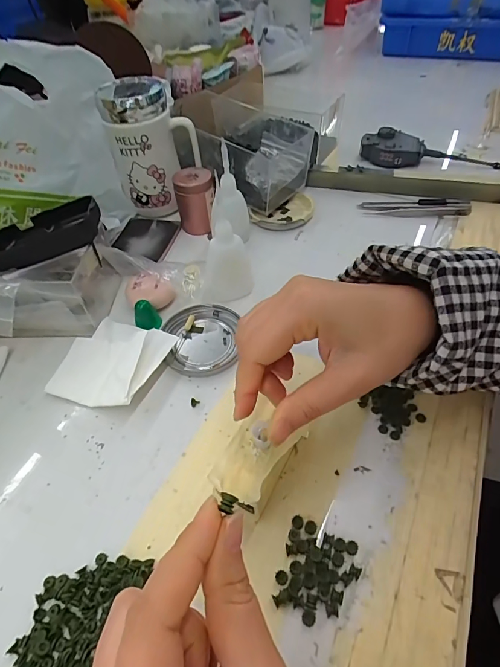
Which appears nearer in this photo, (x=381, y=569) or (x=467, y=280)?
(x=467, y=280)

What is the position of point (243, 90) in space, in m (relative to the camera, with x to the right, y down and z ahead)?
(-0.012, -0.405, 0.627)

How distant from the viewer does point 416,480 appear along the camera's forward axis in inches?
10.27

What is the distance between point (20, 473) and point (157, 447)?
0.10m

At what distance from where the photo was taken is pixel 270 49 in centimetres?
83.9

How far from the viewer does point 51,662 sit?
0.21 meters

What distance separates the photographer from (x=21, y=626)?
0.712ft

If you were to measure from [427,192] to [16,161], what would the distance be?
498 millimetres

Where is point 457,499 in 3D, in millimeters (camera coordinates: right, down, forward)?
(139, 111, 252)

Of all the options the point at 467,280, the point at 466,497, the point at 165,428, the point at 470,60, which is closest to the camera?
the point at 467,280

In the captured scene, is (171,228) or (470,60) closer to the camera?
(171,228)

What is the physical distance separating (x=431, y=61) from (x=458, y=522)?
3.397 ft

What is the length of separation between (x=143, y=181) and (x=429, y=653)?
485 millimetres

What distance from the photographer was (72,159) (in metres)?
0.47

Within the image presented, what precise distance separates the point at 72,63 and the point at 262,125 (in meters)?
0.22

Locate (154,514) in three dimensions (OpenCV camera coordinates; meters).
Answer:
(-0.065, 0.123, 0.256)

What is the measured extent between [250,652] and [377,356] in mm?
142

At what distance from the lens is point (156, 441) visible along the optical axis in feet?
0.95

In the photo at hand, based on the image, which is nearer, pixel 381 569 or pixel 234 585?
pixel 234 585

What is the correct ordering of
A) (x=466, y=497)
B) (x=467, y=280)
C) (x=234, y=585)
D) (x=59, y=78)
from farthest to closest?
(x=59, y=78), (x=466, y=497), (x=467, y=280), (x=234, y=585)

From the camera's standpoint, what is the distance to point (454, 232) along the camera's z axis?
43.1cm

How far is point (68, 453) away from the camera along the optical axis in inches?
11.31

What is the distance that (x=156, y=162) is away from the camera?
0.43 metres
